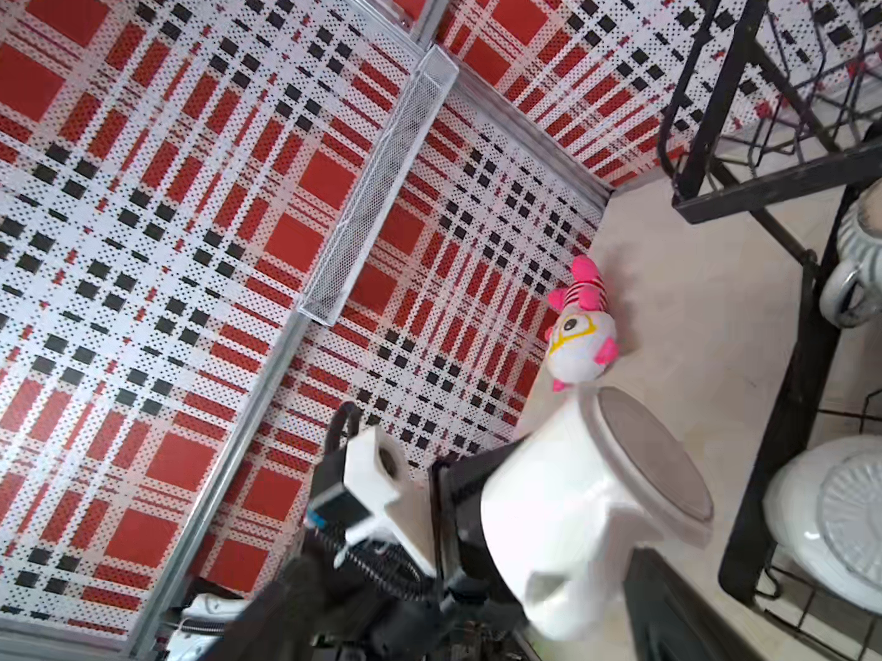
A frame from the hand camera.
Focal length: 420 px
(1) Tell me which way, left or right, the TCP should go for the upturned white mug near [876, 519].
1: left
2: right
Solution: 2
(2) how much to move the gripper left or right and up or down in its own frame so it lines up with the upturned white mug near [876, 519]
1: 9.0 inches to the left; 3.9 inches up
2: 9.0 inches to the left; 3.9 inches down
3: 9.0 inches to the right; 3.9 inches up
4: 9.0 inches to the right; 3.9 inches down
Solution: 4
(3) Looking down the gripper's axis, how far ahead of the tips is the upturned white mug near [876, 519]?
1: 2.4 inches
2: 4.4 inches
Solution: 2
